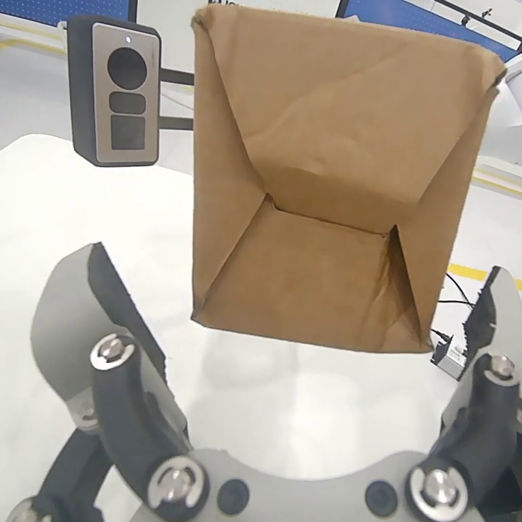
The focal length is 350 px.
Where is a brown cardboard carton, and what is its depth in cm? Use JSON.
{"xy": [339, 139], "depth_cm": 8.4}
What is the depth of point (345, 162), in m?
0.09
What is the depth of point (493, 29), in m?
2.65
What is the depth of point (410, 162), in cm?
8.5
